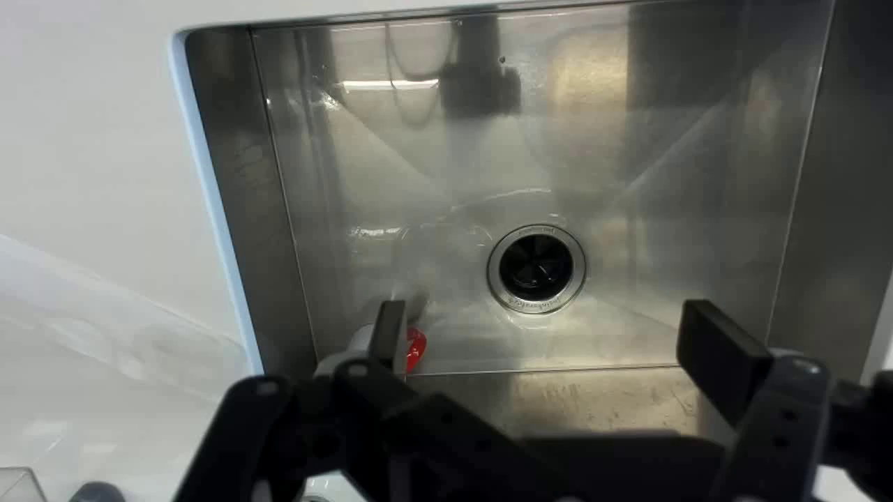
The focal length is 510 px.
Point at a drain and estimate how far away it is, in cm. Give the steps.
Location: (538, 263)
Edge pixels: (488, 269), (584, 269)
Span in the image = 584 - 488 = 96 px
Physical span ≈ 11.6 cm
Depth = focal length · physical span / span in the image = 510 · 11.6 / 96 = 61.6 cm
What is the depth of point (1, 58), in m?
0.369
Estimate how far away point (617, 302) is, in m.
0.625
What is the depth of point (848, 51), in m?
0.472
